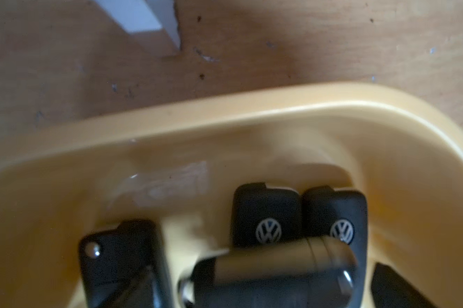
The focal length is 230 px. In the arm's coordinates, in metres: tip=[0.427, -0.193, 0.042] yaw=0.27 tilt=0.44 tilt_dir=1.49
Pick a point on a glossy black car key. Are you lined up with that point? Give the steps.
Glossy black car key: at (266, 209)
Spot straight below the gripper: (250, 242)
Offset right in the image ≈ 0.004 m
Offset up in the image ≈ 0.024 m
Image right, in the arm's axes = (cos(yaw), sin(yaw)) = (cos(0.27), sin(0.27)) = (0.964, 0.267)
Image up, in the arm's axes = (-sin(yaw), cos(yaw)) = (-0.267, 0.964)
Move = offset right × image right + offset up × image up = 0.004 × (0.964, 0.267) + 0.024 × (-0.267, 0.964) = (-0.003, 0.024) m
Goal = tip + move = (0.427, -0.193) + (-0.003, 0.024) = (0.424, -0.169) m
Distance to move = √((-0.003)² + 0.024²) = 0.024 m
Lined up (within 0.02 m)? 0.024 ≥ 0.02, so no
